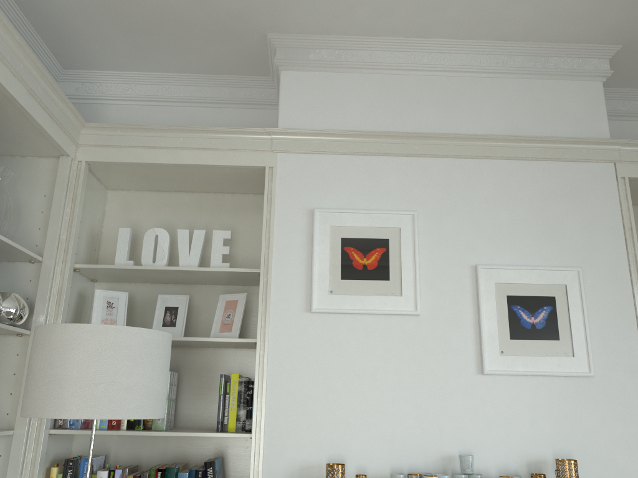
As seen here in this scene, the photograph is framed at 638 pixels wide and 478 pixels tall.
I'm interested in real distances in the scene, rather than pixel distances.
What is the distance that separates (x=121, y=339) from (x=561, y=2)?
7.88 feet

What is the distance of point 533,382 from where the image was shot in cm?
244

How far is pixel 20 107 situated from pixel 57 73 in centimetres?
111

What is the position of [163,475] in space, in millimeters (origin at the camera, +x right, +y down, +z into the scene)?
(-674, 1025, 2395)

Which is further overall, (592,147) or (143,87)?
(143,87)

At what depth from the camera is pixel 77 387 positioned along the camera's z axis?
5.18 ft

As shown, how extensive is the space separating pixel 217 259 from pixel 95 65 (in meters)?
1.41

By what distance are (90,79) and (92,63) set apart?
123 mm

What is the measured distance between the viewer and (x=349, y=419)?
7.81ft

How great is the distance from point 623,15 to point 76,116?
8.70 feet

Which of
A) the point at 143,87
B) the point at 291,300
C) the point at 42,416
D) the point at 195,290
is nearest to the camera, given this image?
the point at 42,416

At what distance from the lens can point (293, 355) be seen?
2450mm

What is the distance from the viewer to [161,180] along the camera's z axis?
2897 mm

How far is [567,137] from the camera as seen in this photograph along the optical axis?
8.94 feet

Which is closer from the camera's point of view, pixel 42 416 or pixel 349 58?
pixel 42 416

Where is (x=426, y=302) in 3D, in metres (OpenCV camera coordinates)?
(0.49, 0.29, 2.53)

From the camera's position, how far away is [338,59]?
9.36ft

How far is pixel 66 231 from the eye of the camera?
8.46 ft

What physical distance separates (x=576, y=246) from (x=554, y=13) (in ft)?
3.68

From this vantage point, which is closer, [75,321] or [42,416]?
[42,416]

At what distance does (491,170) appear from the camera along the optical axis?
2.73 meters

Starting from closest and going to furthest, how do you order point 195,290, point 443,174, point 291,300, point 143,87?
point 291,300 < point 443,174 < point 195,290 < point 143,87

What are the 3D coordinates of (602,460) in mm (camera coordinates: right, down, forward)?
(1212, 946, 2359)
